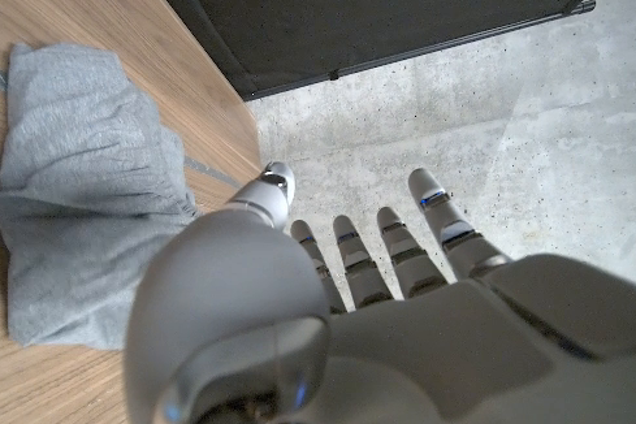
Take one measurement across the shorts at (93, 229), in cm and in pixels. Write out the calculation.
True size ≈ 27.8 cm
Edges: (88, 345), (103, 51)
Size in the image = sqrt((103 - 88)^2 + (345 - 51)^2) = 294 px
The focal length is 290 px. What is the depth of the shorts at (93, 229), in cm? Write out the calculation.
Depth = focal length * true size / size in the image = 290 * 27.8 / 294 = 27.4 cm
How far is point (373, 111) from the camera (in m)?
0.887
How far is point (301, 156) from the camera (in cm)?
90.9
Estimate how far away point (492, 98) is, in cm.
84.7
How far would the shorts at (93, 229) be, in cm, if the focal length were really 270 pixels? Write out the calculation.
Depth = focal length * true size / size in the image = 270 * 27.8 / 294 = 25.5 cm
